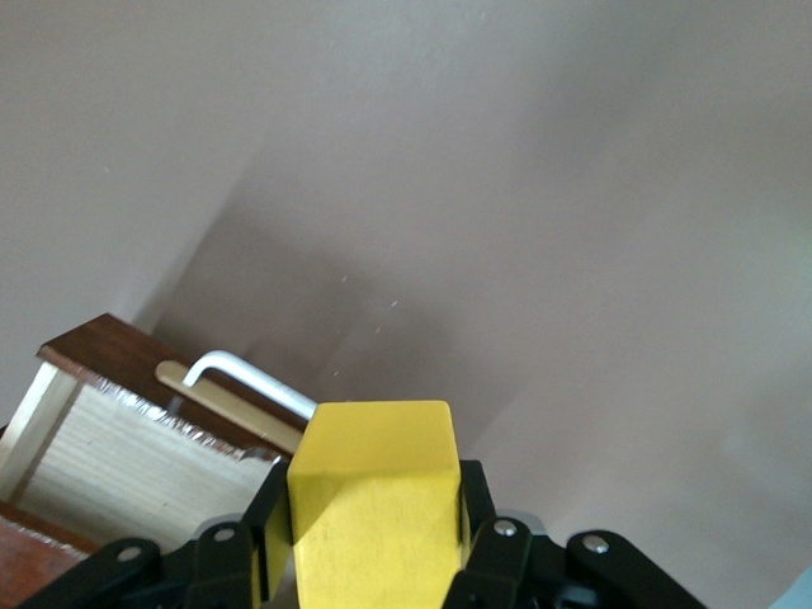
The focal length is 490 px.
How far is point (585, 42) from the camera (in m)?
0.430
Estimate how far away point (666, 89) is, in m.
0.445
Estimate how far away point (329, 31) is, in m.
0.418
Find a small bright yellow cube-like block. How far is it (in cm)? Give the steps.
Position in the image: (373, 475)
Endpoints: (291, 504), (458, 504)
Size in the image = 458 - 291 = 167 px
Actual size ≈ 4.6 cm
Depth = focal length * actual size / size in the image = 490 * 4.6 / 167 = 13.5 cm
